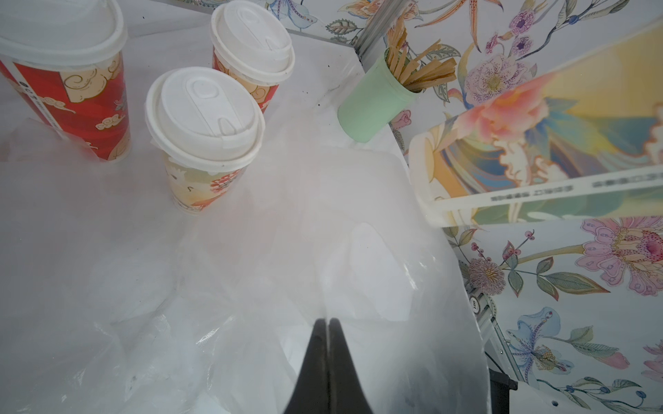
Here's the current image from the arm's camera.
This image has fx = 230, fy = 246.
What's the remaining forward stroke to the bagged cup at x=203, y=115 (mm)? Approx. 125mm
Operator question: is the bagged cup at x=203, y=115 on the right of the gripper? No
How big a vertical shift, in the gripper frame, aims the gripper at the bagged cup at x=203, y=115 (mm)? Up by 63mm
